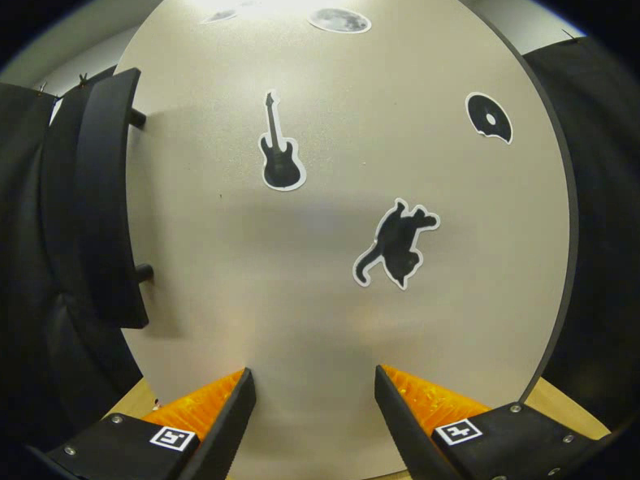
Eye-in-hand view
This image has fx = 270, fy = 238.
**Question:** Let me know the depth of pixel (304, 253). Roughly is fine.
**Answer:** 133 mm

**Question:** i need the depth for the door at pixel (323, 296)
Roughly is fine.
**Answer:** 137 mm

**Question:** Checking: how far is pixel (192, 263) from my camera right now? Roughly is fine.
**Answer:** 130 mm

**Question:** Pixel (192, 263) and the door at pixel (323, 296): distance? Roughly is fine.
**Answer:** 75 mm

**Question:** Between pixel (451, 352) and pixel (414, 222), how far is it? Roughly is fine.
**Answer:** 112 mm

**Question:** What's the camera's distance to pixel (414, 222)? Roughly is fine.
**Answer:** 139 mm

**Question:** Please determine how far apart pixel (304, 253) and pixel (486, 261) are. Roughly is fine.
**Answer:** 124 mm

